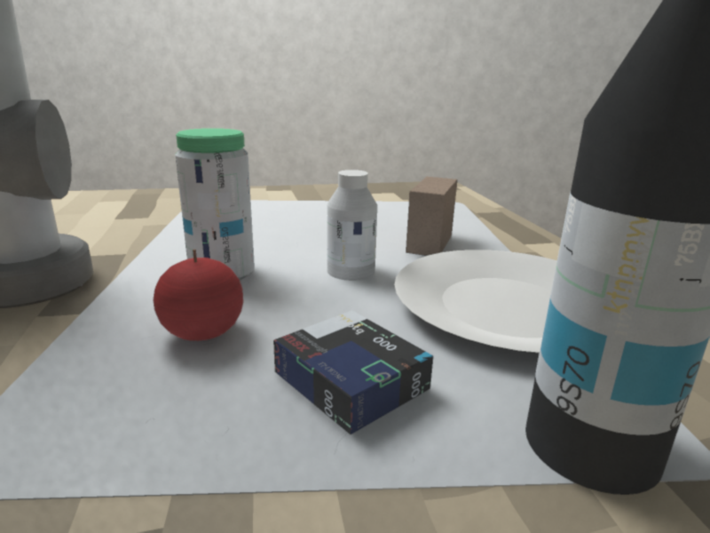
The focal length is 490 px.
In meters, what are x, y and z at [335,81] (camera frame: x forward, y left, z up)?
(2.620, 0.102, 0.985)

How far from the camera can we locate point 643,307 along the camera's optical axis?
0.223 m

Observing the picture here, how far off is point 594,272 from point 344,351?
0.166 metres

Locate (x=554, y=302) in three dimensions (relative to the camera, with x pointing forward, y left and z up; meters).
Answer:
(0.264, -0.107, -0.019)

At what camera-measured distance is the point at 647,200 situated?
208 millimetres

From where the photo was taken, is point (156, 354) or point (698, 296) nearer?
point (698, 296)

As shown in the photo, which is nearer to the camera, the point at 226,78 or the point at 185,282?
the point at 185,282

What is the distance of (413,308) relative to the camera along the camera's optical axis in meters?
0.417

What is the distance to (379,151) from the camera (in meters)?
2.729

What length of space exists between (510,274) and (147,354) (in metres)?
0.359

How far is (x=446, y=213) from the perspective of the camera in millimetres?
587

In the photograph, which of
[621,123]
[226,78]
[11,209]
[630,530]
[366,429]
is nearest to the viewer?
[621,123]

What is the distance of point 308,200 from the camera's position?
817 mm

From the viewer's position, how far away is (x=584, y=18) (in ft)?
7.782

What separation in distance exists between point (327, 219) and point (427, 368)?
224 millimetres

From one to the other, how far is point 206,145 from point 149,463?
277mm

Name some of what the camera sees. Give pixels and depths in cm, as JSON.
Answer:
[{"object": "box", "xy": [430, 216], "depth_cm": 56.6}, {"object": "plate", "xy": [481, 295], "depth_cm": 47.8}, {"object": "jar", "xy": [216, 196], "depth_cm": 45.9}, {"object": "bottle", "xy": [351, 228], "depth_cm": 49.2}]

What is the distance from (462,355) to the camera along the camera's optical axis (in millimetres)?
385
